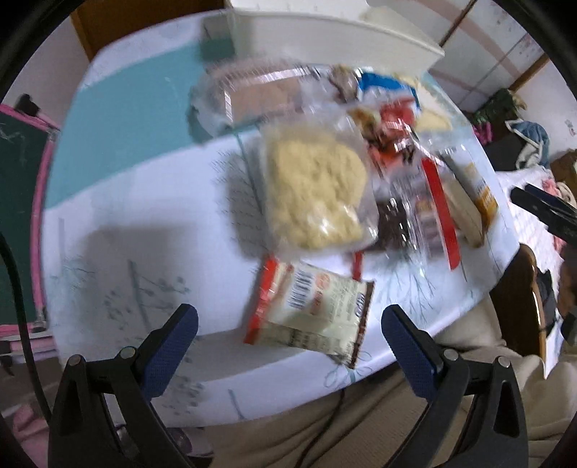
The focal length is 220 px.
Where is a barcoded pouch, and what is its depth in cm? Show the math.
Location: (311, 307)
Edges: (301, 348), (320, 268)
Size in pixels = sqrt((320 - 301)**2 + (348 - 268)**2) = 82 px
Physical size ~ 6.6 cm
Distance from the camera = focal length * physical size / size in pixels = 220 * 6.6 / 82 = 17.7 cm
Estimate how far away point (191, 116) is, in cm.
19.2
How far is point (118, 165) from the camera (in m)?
0.17
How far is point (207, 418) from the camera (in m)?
0.13
